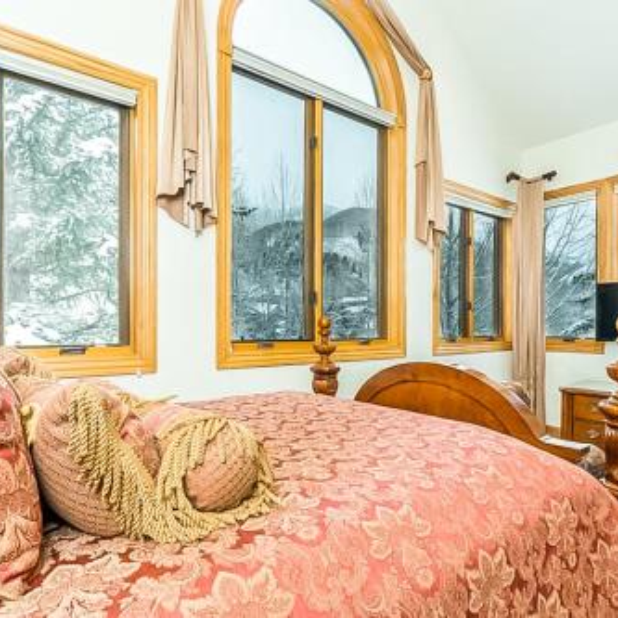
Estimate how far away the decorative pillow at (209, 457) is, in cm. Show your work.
Edges: (157, 471), (270, 471)
Actual size ~ 19.5 cm
Size in the image = 270 - 157 = 113 px
Focal length ~ 480 px
Depth = focal length * actual size / size in the image = 480 * 19.5 / 113 = 82.8 cm
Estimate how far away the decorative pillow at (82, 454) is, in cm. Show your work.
Edges: (91, 381), (91, 534)
Actual size ~ 23.1 cm
Size in the image = 534 - 381 = 153 px
Depth = focal length * actual size / size in the image = 480 * 23.1 / 153 = 72.5 cm
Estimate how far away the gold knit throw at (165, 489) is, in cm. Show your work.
Edges: (68, 450), (277, 499)
Actual size ~ 33.6 cm
Size in the image = sqrt((277 - 68)**2 + (499 - 450)**2) = 215 px
Depth = focal length * actual size / size in the image = 480 * 33.6 / 215 = 75.0 cm
